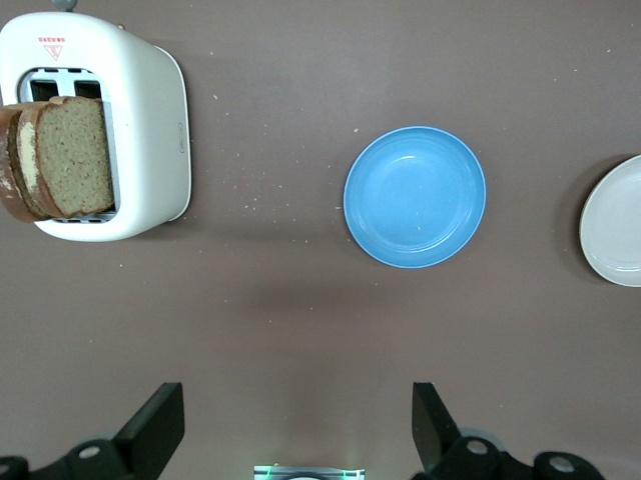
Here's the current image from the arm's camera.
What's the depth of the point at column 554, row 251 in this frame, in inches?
22.9 in
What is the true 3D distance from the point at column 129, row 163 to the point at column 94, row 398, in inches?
18.3 in
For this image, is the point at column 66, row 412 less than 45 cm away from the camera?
no
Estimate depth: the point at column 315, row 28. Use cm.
50.4 cm
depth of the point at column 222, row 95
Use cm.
52.4 cm
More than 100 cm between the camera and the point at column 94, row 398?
no
